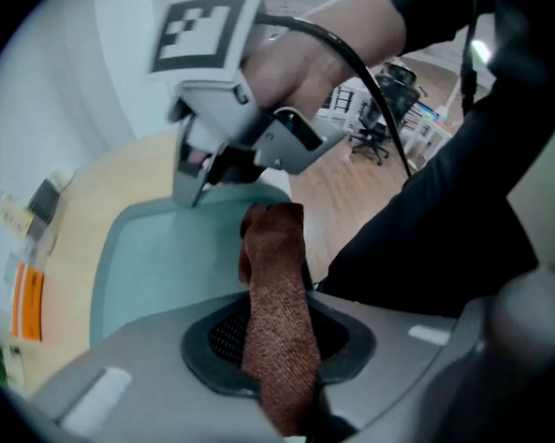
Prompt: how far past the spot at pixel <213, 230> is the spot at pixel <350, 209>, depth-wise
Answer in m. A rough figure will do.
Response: by 0.97 meters

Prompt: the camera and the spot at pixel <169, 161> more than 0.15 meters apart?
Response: yes

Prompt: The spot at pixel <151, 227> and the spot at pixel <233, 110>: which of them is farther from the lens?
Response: The spot at pixel <151, 227>, by depth.

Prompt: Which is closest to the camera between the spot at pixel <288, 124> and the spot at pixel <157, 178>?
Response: Going with the spot at pixel <288, 124>.

